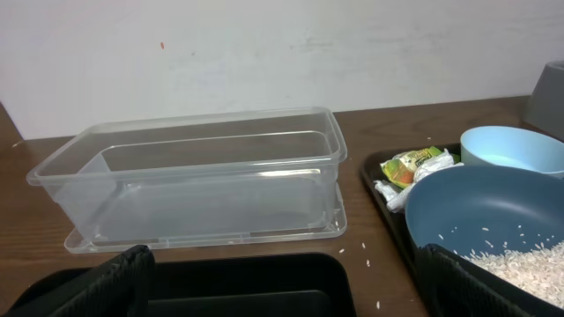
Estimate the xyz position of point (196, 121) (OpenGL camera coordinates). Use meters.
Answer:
(-0.114, 0.049, -0.376)

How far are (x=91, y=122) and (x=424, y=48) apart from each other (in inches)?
27.55

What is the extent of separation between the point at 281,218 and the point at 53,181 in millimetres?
229

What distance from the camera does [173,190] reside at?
28.7cm

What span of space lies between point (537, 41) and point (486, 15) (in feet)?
0.43

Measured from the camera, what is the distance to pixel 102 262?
0.31 m

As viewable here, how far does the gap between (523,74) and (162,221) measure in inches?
29.34

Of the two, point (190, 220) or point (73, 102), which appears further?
point (73, 102)

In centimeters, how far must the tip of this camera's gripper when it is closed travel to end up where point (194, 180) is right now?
20.4

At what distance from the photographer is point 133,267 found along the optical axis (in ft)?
0.28

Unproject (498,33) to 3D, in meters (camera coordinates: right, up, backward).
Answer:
(0.420, 0.246, -0.555)

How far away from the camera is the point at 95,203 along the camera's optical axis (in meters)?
0.30

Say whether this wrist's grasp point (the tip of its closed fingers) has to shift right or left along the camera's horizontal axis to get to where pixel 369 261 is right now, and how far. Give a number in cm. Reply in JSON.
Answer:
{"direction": "right", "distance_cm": 8.7}

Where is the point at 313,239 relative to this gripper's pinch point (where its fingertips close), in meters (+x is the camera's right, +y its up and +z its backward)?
(0.033, -0.055, -0.221)

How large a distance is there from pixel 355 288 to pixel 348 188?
0.15m

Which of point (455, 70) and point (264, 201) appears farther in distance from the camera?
point (455, 70)

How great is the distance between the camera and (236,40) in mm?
535

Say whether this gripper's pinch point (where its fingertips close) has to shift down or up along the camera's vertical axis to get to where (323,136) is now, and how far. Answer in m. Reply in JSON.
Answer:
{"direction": "up", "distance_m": 0.061}

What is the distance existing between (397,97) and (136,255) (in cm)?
61.8

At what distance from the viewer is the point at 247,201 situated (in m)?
0.30

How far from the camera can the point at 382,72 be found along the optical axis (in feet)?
1.91

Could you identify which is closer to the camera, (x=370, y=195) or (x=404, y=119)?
(x=370, y=195)

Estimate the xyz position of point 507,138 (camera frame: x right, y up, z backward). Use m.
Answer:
(0.313, 0.029, -0.397)

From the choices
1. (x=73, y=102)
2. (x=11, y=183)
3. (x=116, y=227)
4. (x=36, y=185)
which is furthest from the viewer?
(x=73, y=102)

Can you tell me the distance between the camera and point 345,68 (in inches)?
22.53

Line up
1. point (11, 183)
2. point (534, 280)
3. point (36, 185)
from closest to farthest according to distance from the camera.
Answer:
point (534, 280) < point (36, 185) < point (11, 183)

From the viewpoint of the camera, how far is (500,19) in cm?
54.2
